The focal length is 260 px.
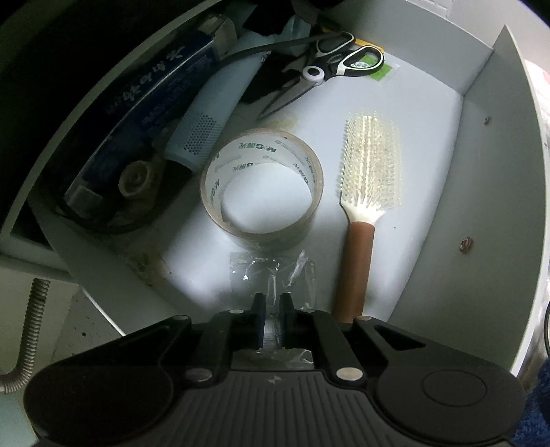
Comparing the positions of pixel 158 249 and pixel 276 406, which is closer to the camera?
pixel 276 406

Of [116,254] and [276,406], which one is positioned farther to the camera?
[116,254]

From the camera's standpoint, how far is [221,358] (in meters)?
0.069

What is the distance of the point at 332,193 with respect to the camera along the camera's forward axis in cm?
20.6

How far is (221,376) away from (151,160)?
0.656ft

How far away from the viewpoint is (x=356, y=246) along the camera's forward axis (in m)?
0.184

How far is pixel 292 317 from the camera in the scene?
0.106 metres

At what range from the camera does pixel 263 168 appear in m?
0.208

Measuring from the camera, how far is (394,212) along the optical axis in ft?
0.657

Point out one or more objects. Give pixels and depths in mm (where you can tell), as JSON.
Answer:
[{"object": "tape roll", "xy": [262, 187], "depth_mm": 206}, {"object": "open drawer", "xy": [481, 144]}, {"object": "crumpled clear wrapper", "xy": [271, 275]}, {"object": "blue box", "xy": [144, 103], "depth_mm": 175}, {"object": "hairbrush", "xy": [367, 192], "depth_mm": 201}]

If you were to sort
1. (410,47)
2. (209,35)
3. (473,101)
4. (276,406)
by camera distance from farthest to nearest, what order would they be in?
(410,47), (473,101), (209,35), (276,406)

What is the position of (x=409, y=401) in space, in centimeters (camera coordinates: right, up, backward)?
(3.2, -3.8, -4.5)

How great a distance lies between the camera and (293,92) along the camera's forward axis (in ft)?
0.755

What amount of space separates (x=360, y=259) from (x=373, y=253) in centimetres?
1.9

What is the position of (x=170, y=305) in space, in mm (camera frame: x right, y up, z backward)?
(-85, -54, -190)

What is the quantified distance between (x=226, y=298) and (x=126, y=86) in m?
0.192

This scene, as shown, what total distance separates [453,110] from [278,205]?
253 mm

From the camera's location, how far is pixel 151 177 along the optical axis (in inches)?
7.61
